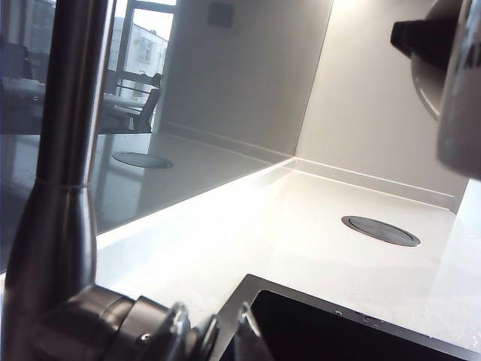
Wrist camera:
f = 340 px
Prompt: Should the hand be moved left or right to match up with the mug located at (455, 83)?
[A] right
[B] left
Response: A

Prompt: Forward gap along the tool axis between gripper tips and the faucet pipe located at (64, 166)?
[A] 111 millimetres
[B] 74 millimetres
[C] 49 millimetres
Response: B

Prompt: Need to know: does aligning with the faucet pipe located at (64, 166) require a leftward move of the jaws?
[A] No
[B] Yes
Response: B

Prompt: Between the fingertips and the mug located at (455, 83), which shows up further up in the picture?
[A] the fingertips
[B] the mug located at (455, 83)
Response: B

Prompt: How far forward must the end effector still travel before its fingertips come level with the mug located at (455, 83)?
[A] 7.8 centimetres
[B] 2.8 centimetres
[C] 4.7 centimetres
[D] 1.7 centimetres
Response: C

